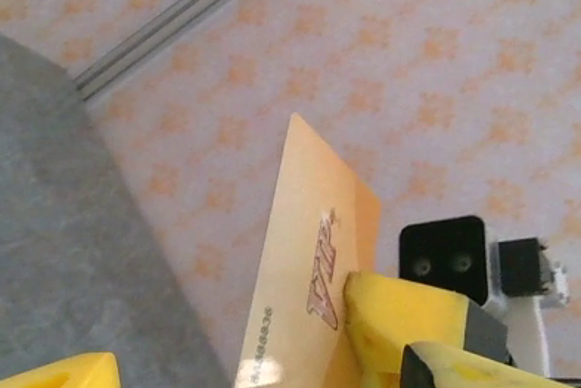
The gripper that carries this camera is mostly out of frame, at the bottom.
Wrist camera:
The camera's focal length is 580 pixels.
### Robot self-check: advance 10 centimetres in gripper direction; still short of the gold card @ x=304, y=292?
Nope.

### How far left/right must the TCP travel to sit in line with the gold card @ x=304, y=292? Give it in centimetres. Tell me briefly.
Approximately 0.9 centimetres to the right.

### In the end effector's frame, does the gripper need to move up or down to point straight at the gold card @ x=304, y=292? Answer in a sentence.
You'd move down.

